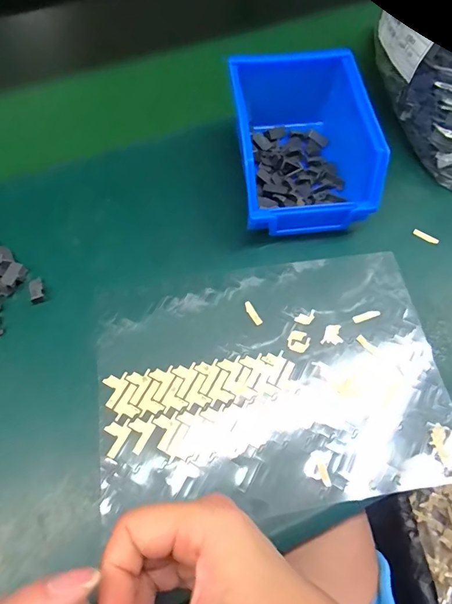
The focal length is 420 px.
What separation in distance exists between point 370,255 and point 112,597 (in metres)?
0.295

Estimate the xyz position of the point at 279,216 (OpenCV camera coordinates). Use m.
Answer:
(0.042, -0.067, 0.333)

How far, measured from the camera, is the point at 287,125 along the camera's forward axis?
16.02 inches

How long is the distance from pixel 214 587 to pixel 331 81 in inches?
15.58

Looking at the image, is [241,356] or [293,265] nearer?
[241,356]

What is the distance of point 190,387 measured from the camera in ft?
1.006

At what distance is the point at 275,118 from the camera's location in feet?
1.355

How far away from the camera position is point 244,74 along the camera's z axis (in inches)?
14.22

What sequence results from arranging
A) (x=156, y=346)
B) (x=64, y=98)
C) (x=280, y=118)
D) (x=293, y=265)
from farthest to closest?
(x=64, y=98)
(x=280, y=118)
(x=293, y=265)
(x=156, y=346)

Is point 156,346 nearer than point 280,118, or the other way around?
point 156,346

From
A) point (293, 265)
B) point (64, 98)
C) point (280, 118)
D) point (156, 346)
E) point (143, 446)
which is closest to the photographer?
point (143, 446)

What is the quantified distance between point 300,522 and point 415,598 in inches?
7.83

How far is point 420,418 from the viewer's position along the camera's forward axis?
0.298 meters

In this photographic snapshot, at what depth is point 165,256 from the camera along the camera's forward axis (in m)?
0.346

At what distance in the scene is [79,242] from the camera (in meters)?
0.354

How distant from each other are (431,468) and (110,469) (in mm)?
214

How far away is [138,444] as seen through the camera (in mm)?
290

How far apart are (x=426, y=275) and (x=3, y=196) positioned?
373 millimetres

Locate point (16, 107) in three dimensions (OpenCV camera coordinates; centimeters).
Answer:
(-22.1, -20.5, 44.5)

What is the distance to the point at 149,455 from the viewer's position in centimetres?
28.7

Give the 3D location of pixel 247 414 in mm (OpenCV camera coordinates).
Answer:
(15, 79, 298)

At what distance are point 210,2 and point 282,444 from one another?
0.670 metres

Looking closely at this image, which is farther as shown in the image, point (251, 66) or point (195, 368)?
point (251, 66)
